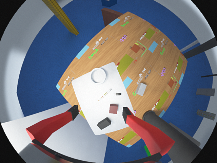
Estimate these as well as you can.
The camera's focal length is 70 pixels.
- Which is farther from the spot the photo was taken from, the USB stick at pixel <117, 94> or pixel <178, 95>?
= pixel <178, 95>
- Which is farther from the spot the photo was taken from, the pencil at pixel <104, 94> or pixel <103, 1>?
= pixel <103, 1>
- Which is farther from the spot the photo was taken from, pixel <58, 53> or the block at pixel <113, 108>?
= pixel <58, 53>
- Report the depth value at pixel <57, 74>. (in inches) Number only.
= 55.1
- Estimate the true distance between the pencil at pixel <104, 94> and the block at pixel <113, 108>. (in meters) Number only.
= 0.090
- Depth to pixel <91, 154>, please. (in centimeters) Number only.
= 40.2
